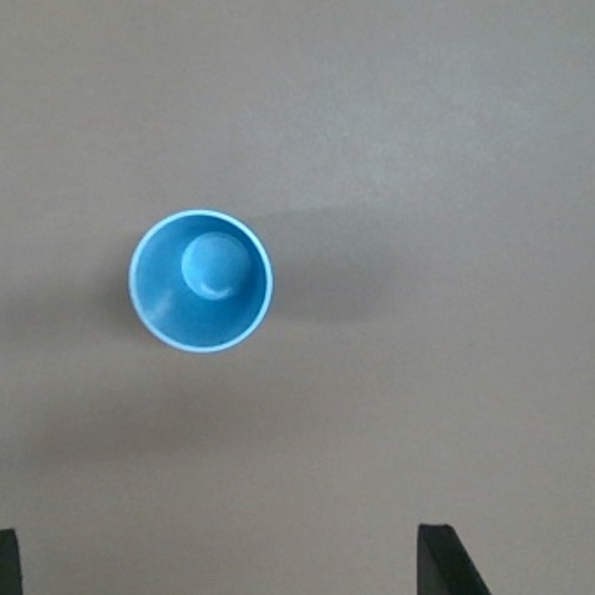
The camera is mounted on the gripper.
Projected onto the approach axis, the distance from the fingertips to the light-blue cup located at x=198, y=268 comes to 329mm.
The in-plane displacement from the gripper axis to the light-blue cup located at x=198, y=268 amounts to 32mm left and 37mm up.
